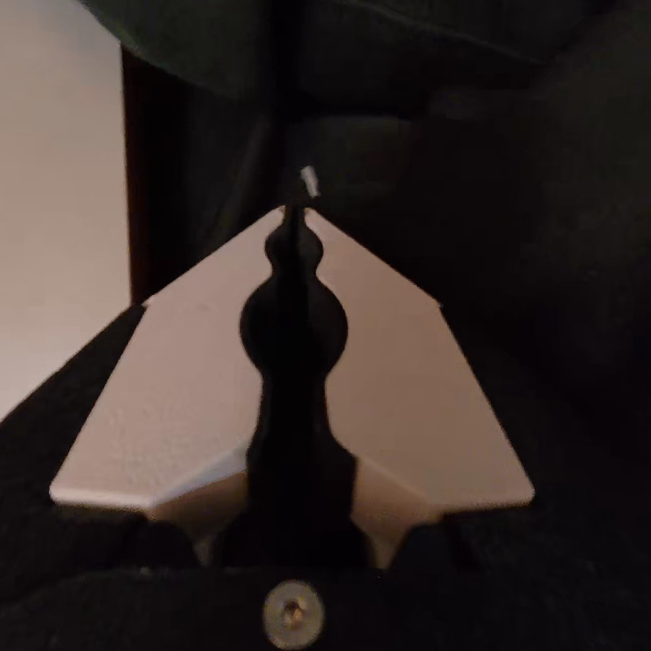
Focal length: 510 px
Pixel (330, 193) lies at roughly 13.5 centimeters from the camera.
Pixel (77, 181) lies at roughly 11.5 centimeters from the camera.
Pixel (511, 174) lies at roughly 11.3 centimeters from the camera.
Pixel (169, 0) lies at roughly 9.1 centimeters from the camera.
